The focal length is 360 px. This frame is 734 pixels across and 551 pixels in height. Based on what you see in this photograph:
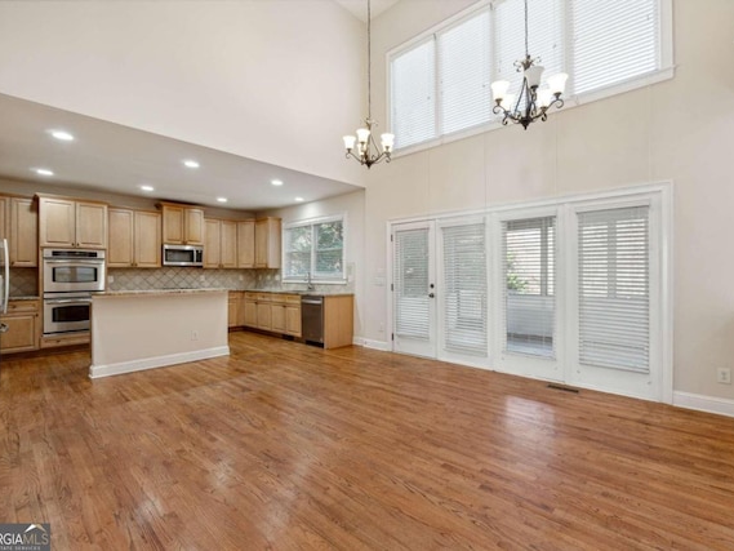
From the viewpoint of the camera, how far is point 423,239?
5.43 m

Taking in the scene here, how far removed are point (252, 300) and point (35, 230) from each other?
143 inches

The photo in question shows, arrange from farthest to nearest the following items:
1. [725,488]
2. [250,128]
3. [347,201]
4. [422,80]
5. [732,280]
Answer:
[347,201] > [422,80] > [250,128] > [732,280] > [725,488]

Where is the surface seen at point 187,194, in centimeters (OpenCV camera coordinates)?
(-333, -152, 685)

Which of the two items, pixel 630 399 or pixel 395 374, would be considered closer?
pixel 630 399

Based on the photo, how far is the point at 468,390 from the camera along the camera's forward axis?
3.86m

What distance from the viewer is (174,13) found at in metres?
4.04

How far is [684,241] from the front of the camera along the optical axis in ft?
10.7

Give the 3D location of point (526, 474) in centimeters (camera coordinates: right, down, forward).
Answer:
(101, 124, 222)

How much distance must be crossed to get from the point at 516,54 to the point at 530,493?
4838mm

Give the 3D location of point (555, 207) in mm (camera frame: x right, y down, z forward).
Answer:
(2169, -787, 4059)

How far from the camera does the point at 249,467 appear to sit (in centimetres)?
239

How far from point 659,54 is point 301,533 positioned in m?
4.95

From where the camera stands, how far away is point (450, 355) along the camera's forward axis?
5109 mm

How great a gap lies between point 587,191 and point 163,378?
17.5 ft

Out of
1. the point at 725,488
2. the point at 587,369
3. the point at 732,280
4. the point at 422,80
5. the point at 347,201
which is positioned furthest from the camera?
the point at 347,201

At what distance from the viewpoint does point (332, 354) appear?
572 centimetres

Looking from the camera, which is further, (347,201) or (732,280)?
(347,201)

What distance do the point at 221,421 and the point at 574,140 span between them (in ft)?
15.0

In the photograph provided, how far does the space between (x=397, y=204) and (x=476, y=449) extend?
4.01 metres

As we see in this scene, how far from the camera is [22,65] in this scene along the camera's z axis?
3.19 meters

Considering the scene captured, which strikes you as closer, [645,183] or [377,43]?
[645,183]

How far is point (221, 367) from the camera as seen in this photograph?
16.3 ft
